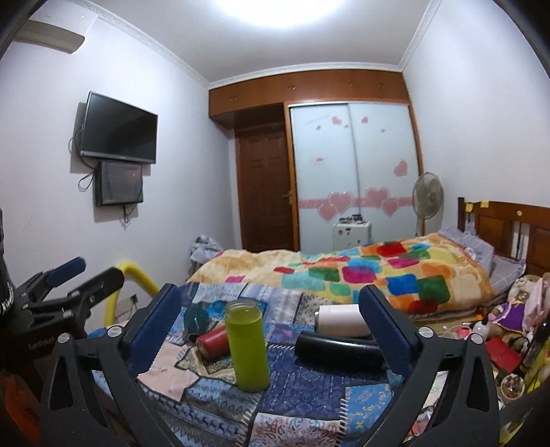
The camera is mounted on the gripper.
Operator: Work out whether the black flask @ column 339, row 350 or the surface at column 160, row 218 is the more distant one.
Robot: The surface at column 160, row 218.
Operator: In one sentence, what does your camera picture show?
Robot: It shows my black gripper reaching towards several cylindrical objects on a patterned surface, with a furnished bedroom behind them.
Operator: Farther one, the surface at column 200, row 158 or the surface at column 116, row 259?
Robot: The surface at column 200, row 158.
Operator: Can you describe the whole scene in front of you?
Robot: I am looking into a bedroom with pale walls, a brown wooden door and a bed with a colourful patchwork cover. A screen hangs on the left wall and a fan stands on the right. My black gripper is in the foreground, with several cylindrical objects in front of it, including an upright green one.
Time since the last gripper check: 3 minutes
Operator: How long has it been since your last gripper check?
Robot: 3 minutes
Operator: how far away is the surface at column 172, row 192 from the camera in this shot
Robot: Approximately 1.85m.
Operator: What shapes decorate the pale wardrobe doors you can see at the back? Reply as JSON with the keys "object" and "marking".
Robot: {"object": "wardrobe doors", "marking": "pink hearts"}
